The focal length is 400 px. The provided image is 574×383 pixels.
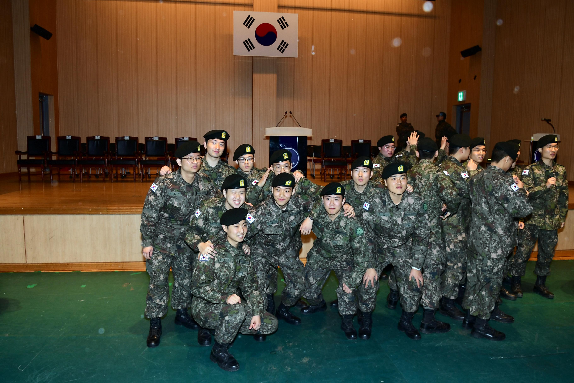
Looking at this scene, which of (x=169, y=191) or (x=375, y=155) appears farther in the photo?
(x=375, y=155)

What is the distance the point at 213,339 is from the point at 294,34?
9323 mm

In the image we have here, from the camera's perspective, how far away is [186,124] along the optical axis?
1259cm

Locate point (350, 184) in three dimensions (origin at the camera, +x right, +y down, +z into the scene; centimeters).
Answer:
(63, -7, 396)

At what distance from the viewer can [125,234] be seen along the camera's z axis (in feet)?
17.4

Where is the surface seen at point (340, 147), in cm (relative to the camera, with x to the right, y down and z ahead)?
(137, -114, 1027)

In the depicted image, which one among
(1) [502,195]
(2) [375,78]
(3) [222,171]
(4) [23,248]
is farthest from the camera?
(2) [375,78]

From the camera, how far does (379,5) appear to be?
13.0 meters

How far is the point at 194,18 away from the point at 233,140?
3.86m

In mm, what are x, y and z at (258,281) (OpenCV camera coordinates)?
(-263, 820, 3658)

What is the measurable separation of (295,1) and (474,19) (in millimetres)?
5466

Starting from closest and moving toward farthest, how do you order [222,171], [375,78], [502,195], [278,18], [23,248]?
[502,195], [222,171], [23,248], [278,18], [375,78]

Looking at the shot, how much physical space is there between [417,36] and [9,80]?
12.1 m

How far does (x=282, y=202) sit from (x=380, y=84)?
1095 cm

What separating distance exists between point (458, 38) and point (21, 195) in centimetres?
1280

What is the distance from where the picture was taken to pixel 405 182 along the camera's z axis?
3389mm

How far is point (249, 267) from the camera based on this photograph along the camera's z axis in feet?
10.3

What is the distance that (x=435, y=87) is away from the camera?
534 inches

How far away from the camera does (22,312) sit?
3943 millimetres

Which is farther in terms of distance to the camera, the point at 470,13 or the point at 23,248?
the point at 470,13

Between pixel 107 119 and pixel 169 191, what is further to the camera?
pixel 107 119

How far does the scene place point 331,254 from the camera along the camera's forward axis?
142 inches

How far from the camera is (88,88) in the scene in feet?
39.9
